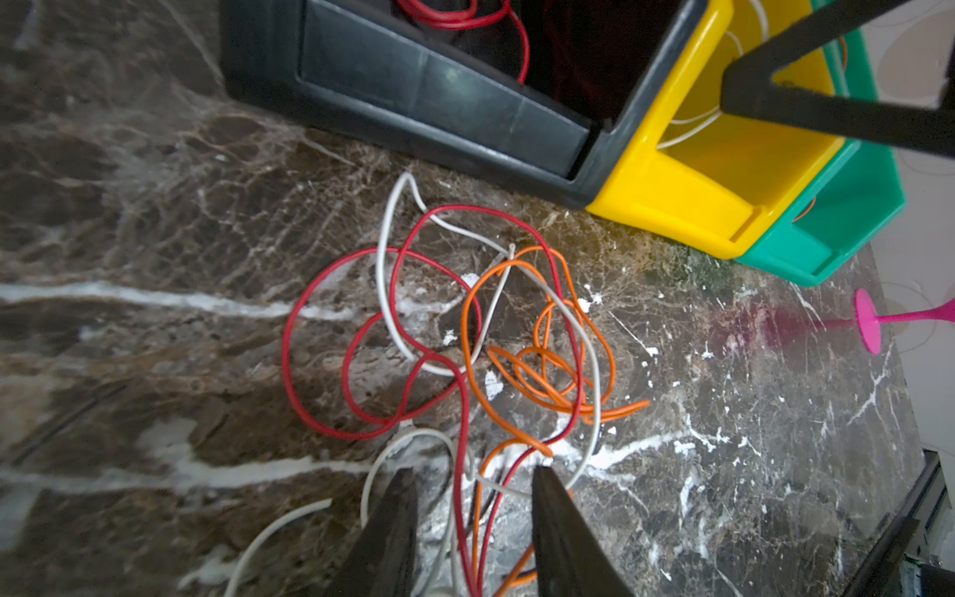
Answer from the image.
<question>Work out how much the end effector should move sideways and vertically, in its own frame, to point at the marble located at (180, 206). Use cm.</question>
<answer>You'd move 8.1 centimeters left and 6.8 centimeters up.</answer>
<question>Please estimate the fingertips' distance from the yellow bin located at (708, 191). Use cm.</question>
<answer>It's 15.6 centimeters.</answer>
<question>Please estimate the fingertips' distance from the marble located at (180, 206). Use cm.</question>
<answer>It's 11.0 centimeters.</answer>
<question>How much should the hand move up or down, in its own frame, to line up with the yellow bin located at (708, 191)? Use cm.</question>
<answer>You'd move 5.9 centimeters up.</answer>
